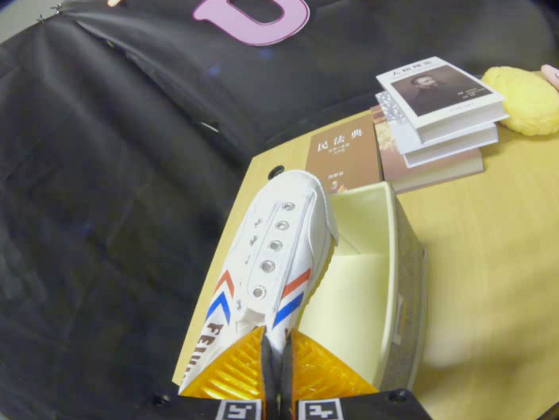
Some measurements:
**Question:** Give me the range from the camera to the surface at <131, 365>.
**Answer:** ~552 mm

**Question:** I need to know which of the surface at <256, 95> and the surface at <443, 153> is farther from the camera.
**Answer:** the surface at <256, 95>

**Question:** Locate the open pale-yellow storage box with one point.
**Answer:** <393, 283>

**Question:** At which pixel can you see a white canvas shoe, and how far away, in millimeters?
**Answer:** <268, 262>, 144 mm

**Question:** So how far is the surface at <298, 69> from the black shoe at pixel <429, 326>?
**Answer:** not visible

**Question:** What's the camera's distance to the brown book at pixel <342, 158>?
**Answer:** ~503 mm

